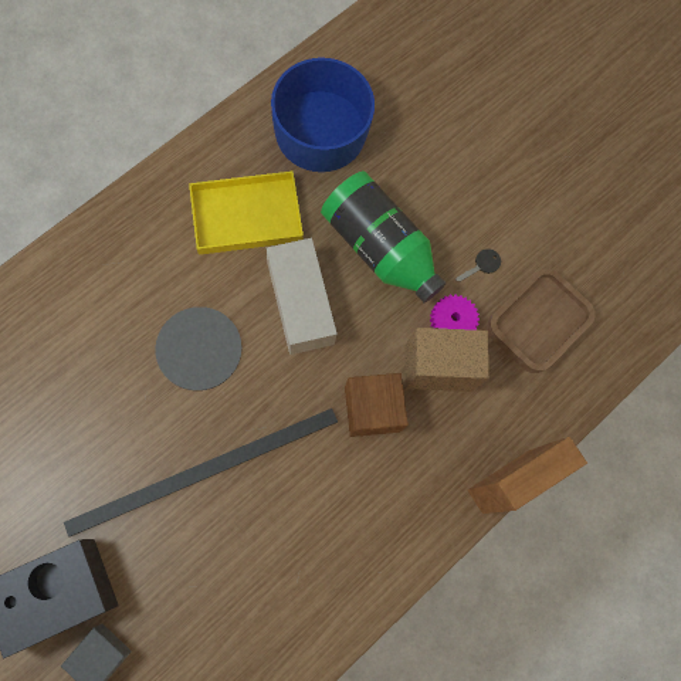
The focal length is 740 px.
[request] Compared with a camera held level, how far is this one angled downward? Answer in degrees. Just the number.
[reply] 75
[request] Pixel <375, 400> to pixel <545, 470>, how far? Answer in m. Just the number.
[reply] 0.163
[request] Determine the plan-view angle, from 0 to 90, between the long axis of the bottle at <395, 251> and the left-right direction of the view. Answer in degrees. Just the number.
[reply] 49
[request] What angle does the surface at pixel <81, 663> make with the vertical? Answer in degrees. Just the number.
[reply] 90
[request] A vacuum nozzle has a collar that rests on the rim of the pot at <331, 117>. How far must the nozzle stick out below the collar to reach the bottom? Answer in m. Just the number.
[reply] 0.052
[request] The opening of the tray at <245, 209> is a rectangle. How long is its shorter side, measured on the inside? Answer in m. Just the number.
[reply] 0.071
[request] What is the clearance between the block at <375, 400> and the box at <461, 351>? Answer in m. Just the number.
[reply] 0.011
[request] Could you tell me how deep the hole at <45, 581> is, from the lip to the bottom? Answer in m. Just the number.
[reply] 0.024
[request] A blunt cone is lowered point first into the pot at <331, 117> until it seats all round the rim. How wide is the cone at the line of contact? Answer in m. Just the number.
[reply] 0.101
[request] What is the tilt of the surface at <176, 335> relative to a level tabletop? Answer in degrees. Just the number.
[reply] 0
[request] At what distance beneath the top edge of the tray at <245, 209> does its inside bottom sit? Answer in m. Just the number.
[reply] 0.014
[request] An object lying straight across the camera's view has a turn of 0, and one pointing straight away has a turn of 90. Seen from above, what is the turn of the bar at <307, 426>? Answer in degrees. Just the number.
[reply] 24
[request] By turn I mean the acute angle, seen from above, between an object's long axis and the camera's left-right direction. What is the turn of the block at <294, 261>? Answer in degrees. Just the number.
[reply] 76
